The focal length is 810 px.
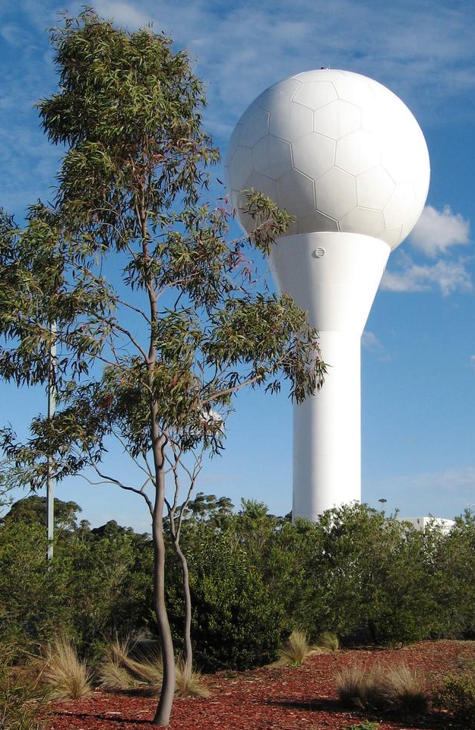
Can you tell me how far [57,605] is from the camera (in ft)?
48.9

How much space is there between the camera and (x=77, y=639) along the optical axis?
14.5 metres

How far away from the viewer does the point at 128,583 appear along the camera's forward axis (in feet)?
52.8

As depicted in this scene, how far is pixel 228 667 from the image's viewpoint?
47.2ft

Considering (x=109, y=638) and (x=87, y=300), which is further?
(x=109, y=638)

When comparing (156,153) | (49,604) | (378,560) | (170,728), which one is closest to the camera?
(170,728)

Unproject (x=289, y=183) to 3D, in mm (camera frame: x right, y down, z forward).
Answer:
(1404, -4934, 22022)

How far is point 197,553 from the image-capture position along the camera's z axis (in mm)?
15905

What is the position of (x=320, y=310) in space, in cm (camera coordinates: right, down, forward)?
(227, -150, 2224)

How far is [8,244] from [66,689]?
661cm

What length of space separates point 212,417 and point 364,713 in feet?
14.4

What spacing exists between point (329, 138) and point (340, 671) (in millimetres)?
13916

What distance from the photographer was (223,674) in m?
14.1

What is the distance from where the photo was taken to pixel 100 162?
11296 mm

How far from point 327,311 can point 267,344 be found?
1082cm

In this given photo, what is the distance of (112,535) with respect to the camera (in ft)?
128

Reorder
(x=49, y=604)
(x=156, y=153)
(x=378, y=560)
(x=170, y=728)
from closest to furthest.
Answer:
1. (x=170, y=728)
2. (x=156, y=153)
3. (x=49, y=604)
4. (x=378, y=560)

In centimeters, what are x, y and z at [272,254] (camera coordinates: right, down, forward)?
(99, -314, 2296)

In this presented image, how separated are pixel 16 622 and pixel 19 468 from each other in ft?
12.7

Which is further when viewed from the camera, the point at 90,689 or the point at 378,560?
the point at 378,560

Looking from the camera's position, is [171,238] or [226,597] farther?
[226,597]

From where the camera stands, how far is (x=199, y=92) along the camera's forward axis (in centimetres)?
1260

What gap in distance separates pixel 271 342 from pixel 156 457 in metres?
2.31
